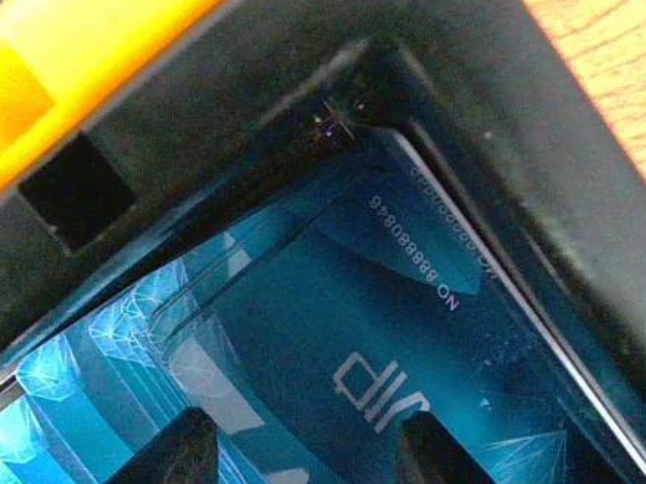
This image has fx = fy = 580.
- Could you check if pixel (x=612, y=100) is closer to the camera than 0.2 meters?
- Yep
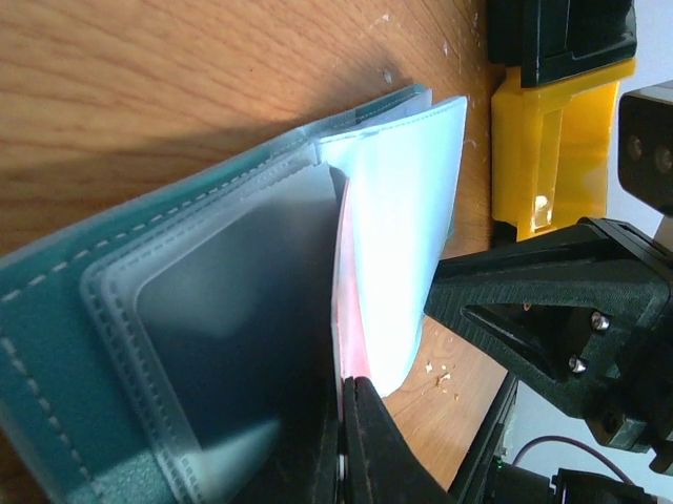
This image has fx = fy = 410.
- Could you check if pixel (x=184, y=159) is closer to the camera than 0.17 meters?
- Yep
